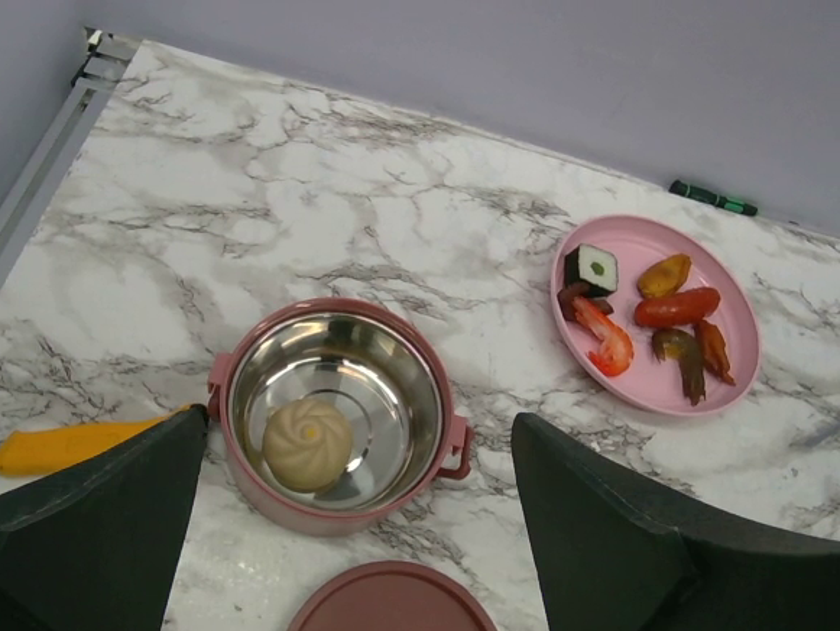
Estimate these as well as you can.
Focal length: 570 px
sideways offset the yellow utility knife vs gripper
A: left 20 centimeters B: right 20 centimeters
A: left 20 centimeters
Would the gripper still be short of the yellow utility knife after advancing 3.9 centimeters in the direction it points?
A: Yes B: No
A: Yes
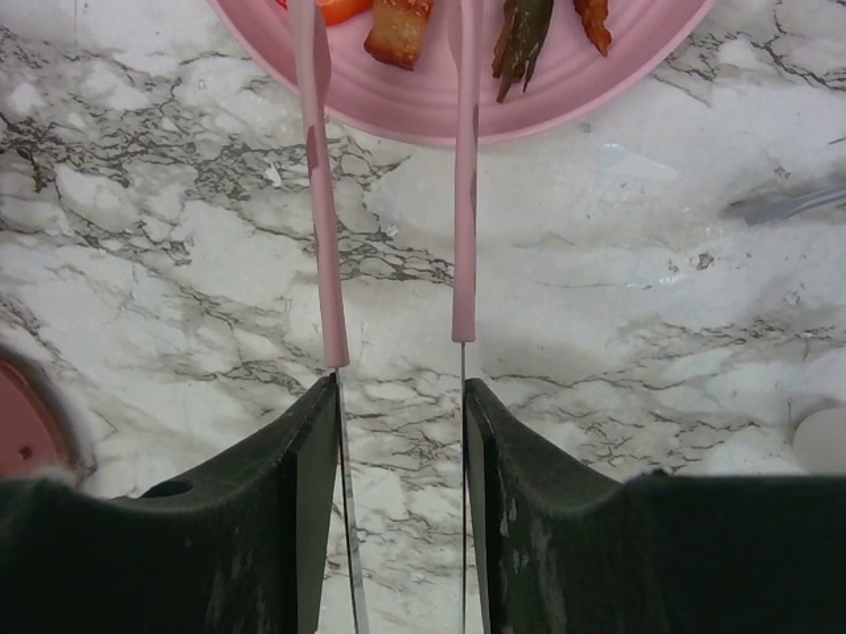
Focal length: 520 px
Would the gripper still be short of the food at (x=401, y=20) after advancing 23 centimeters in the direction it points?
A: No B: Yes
A: No
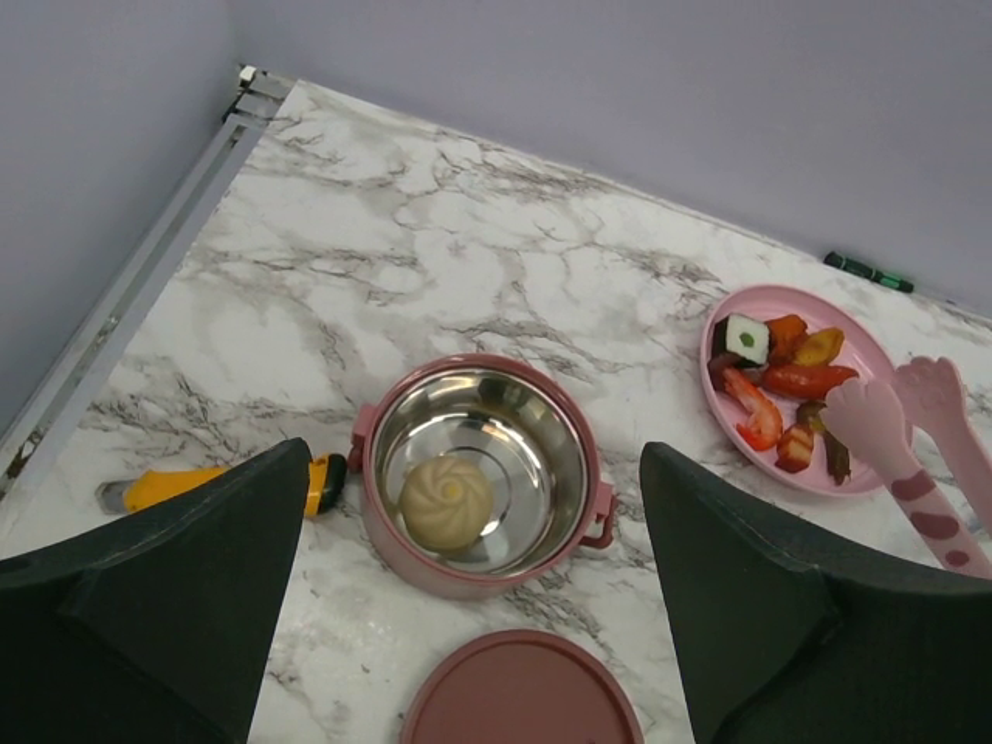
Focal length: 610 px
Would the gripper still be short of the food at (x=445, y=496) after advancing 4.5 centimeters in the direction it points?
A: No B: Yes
B: Yes
